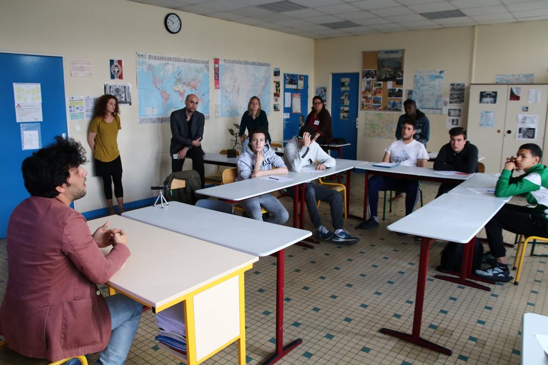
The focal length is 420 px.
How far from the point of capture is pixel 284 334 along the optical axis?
2736mm

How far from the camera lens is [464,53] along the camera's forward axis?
23.7 feet

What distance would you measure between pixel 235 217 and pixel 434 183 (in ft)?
18.9

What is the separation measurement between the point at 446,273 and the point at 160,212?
2.51 meters

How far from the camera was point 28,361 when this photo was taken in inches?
64.4

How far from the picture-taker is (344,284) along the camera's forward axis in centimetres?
350

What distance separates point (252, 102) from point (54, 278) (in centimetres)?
491

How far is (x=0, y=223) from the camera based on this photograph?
4602 millimetres

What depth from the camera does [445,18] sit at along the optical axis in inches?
260

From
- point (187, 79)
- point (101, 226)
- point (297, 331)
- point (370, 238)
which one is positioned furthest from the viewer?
point (187, 79)

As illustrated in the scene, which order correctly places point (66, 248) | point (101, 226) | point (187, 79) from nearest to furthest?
point (66, 248), point (101, 226), point (187, 79)

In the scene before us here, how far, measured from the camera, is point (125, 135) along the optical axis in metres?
5.63

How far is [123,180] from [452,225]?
4426 mm

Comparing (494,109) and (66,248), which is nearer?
(66,248)

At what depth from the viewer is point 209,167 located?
7105 mm

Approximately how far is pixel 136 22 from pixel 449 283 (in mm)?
4876

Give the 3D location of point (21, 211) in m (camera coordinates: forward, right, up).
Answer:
(1.64, -0.99, -0.12)

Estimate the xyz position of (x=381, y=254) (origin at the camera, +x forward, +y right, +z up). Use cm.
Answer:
(418, 107, -72)

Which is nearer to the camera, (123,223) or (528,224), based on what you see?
(123,223)

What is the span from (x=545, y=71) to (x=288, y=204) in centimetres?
457

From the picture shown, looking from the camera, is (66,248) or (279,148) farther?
(279,148)

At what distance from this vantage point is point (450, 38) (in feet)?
24.1

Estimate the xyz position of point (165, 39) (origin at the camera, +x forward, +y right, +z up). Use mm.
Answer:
(5938, -1531, 2027)
